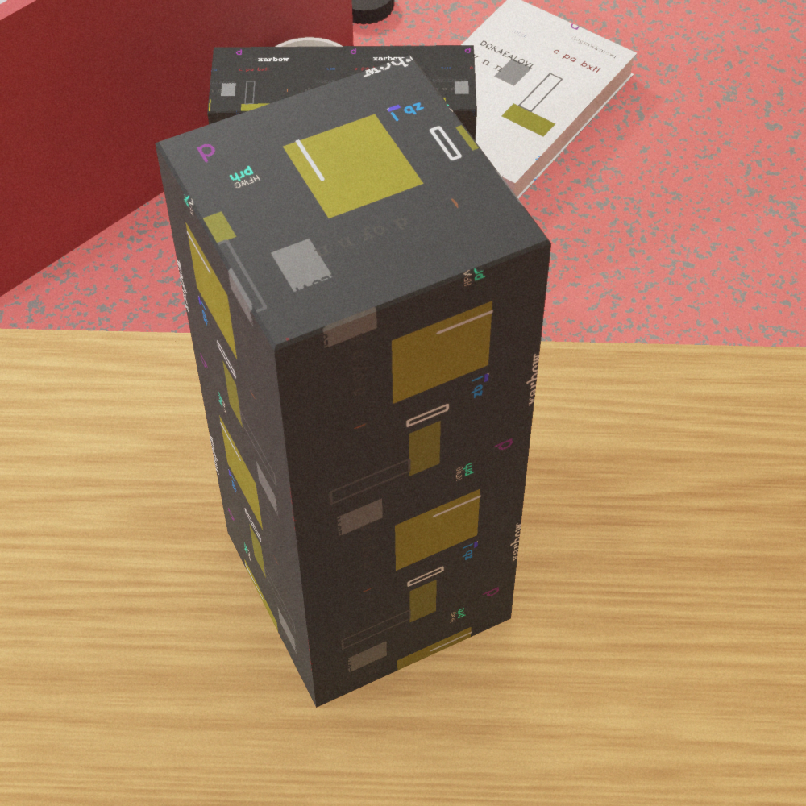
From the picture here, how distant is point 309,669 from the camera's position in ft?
1.54

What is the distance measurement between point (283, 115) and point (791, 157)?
0.89 metres

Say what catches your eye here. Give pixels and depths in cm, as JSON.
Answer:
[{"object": "book", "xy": [538, 87], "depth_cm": 120.8}]

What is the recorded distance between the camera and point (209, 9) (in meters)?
1.09

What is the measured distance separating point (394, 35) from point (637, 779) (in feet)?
2.99

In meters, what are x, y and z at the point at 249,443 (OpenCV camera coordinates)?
(-0.041, 0.011, 0.415)

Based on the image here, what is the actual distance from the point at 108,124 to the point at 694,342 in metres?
0.44

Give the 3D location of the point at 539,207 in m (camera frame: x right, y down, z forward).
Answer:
(0.103, -0.147, 1.165)

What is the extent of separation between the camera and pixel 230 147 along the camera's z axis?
0.38 m

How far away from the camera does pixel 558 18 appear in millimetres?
1255

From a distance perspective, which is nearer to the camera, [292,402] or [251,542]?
[292,402]

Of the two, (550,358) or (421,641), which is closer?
(421,641)

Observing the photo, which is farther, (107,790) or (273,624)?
(273,624)

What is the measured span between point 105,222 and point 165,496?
0.65 metres

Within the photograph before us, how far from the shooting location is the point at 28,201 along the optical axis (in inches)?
42.40

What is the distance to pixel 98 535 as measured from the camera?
1.725ft

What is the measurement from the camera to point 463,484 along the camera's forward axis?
16.67 inches

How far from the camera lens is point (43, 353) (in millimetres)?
572
